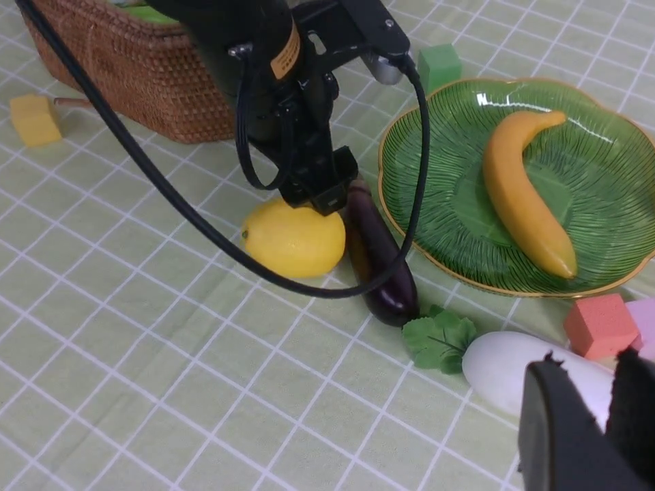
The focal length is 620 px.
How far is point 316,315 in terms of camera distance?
50.0 cm

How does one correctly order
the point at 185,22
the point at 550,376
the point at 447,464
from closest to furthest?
1. the point at 550,376
2. the point at 185,22
3. the point at 447,464

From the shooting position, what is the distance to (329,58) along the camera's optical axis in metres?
0.389

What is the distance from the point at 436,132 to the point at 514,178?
0.100m

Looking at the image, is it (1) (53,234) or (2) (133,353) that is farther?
(1) (53,234)

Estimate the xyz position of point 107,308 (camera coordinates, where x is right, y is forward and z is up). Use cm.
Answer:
(-17.9, 51.2, -5.2)

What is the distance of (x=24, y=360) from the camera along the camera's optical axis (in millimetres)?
488

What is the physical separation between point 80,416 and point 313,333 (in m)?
0.181

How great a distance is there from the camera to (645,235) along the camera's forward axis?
19.92 inches

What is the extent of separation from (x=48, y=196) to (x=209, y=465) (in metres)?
0.305

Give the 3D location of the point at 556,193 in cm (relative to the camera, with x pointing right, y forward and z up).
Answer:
(21.0, 56.5, 4.8)

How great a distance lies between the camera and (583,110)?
1.882 ft

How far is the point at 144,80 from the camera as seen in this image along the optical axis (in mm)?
558

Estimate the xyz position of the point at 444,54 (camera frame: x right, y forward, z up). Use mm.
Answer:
(119, 633, 194)

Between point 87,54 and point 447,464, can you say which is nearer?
point 447,464

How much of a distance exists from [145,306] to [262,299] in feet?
0.312

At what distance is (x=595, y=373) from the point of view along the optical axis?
414 mm

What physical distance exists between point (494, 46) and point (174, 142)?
36.6cm

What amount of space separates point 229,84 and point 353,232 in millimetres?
197

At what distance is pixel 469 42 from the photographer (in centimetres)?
69.8

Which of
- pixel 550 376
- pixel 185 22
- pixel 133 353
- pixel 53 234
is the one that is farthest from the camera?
pixel 53 234

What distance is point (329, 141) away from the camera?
412mm

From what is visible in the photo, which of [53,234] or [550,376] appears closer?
[550,376]
